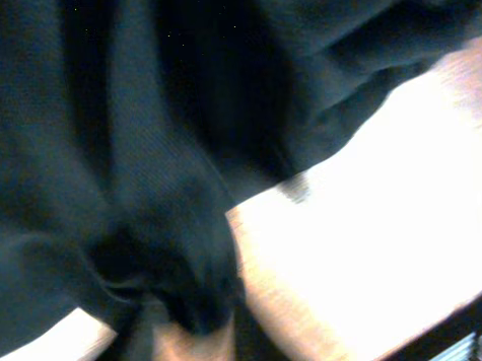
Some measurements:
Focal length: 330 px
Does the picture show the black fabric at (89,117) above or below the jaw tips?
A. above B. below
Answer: A
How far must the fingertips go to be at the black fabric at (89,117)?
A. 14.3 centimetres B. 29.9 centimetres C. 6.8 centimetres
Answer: C
